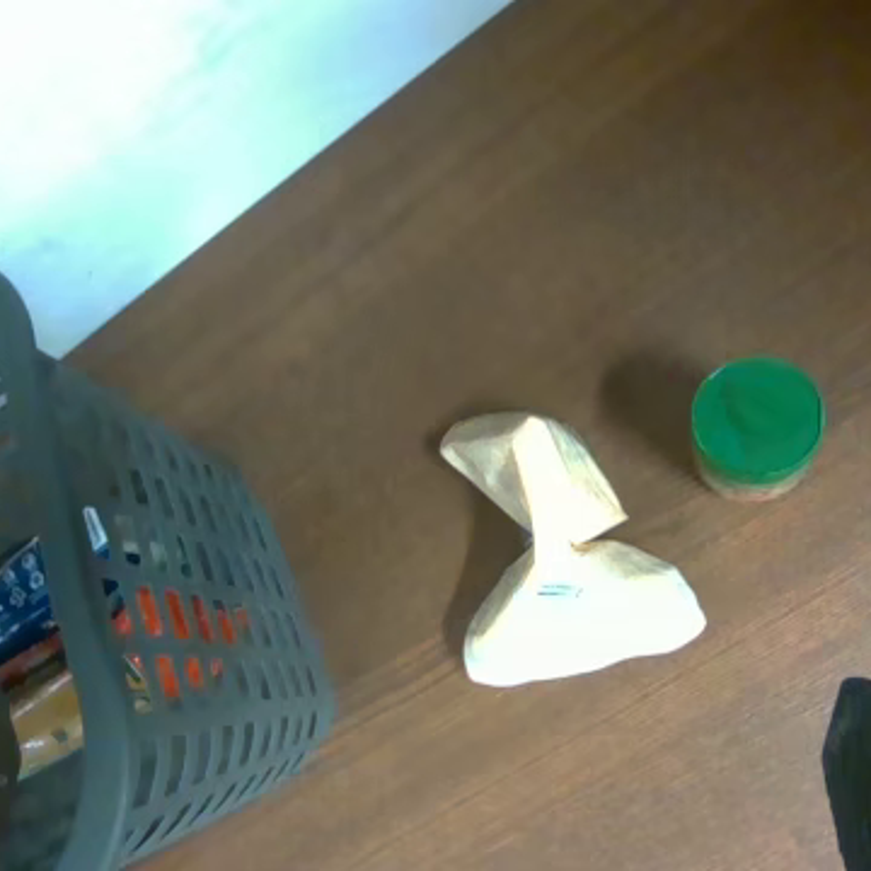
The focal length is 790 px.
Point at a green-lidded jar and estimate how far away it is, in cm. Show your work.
Pixel: (760, 414)
Endpoints: (693, 429), (821, 429)
Span in pixels = 821 - 693 = 128 px
Real span ≈ 6.3 cm
Distance = focal length * real span / span in pixels = 790 * 6.3 / 128 = 38.9 cm
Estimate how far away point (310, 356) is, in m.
0.62
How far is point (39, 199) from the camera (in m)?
0.56
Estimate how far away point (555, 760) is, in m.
0.48
